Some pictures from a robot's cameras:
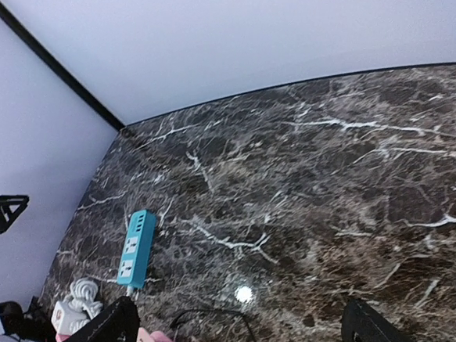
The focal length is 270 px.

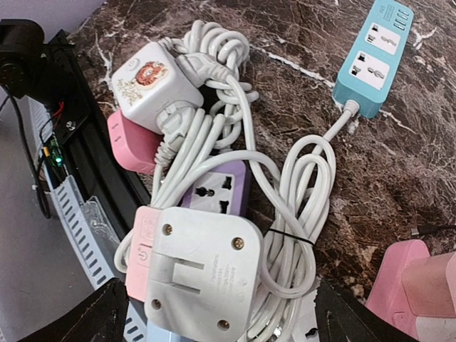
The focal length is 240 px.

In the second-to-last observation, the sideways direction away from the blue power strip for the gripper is right.
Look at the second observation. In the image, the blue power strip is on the right.
